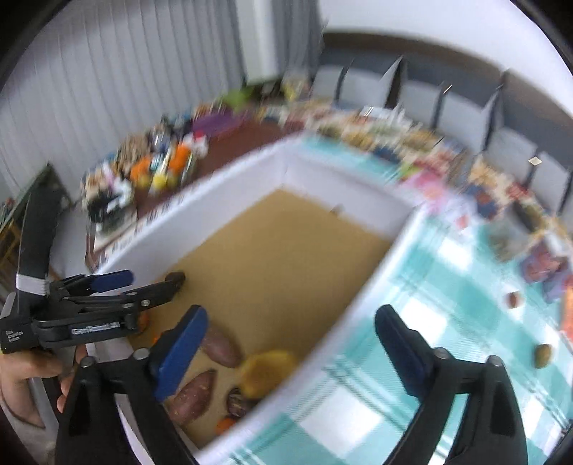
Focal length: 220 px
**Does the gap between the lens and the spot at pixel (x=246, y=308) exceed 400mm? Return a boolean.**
False

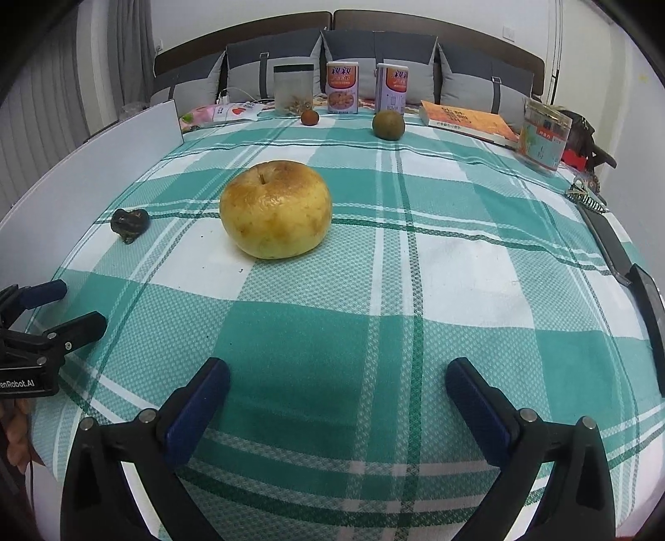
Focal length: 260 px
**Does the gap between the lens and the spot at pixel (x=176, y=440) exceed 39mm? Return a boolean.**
True

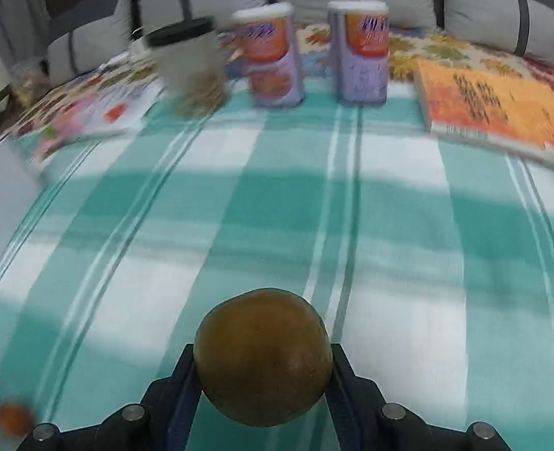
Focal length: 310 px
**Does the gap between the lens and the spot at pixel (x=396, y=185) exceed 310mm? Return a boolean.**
False

